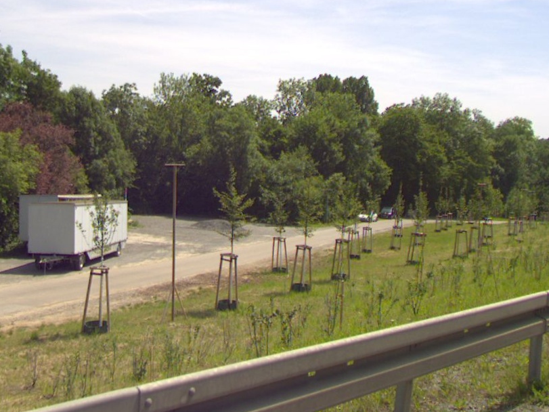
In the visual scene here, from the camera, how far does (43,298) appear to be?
954 inches

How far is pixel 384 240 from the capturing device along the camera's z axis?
207 ft

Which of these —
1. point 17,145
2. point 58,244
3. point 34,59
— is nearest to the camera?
point 58,244

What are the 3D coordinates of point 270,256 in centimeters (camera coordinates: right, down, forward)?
(-39, 305, 4323)

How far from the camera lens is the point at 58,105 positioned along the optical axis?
53907mm

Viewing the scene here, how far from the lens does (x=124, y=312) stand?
2172 cm

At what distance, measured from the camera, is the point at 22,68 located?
52315 millimetres

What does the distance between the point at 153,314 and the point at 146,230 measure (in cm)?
3903

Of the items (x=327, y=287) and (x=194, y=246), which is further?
(x=194, y=246)

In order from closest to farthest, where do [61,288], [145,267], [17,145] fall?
[61,288], [145,267], [17,145]

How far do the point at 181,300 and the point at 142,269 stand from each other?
998 centimetres

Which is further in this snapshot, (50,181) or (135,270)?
(50,181)

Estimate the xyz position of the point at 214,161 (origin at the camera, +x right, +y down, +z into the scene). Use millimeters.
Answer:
(-7116, -5031, 79543)

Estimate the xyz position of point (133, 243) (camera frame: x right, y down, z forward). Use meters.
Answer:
(-10.24, 2.65, 48.01)

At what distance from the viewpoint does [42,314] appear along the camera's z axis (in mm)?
22001

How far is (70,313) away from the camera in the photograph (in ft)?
74.0

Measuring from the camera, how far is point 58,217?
31.2 m

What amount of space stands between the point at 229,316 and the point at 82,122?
4376cm

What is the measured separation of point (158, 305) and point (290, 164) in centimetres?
5724

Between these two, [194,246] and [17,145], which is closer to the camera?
[17,145]

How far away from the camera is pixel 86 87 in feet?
206

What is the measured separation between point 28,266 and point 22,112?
1927 cm

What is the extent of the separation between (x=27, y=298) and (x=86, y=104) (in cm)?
3992
